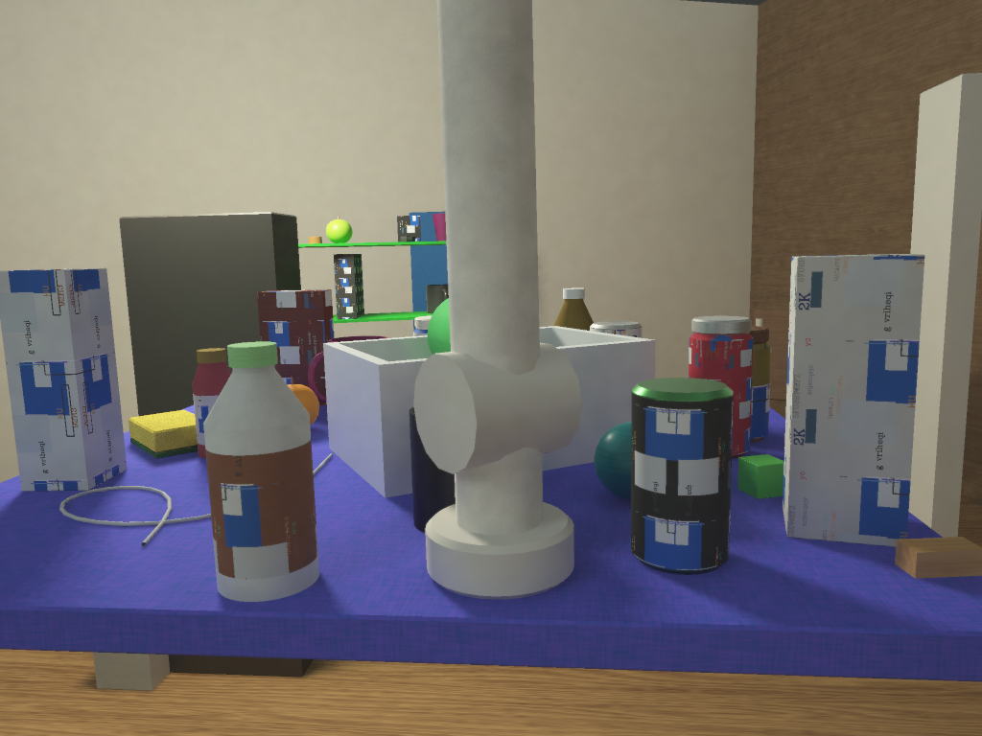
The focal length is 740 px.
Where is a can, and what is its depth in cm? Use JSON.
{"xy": [681, 473], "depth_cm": 47.1}
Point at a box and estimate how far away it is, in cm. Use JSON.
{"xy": [61, 378], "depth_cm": 68.2}
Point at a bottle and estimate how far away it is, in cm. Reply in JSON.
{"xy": [261, 481], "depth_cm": 45.1}
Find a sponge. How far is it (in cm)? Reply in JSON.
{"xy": [164, 433], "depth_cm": 80.9}
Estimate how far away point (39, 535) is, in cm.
58.6
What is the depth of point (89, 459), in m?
0.701
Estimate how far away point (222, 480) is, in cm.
45.3
